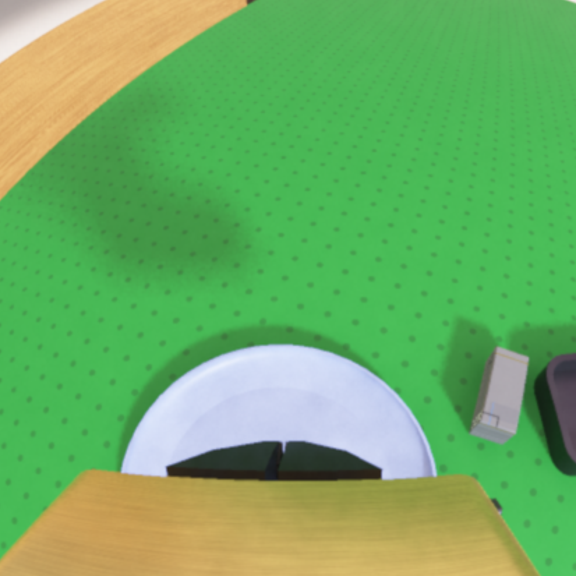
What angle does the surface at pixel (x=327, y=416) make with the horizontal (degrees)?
0°
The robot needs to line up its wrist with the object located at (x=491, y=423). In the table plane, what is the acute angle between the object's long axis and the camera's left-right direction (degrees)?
65°
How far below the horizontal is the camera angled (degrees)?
52°
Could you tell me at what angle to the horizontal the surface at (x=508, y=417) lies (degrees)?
0°
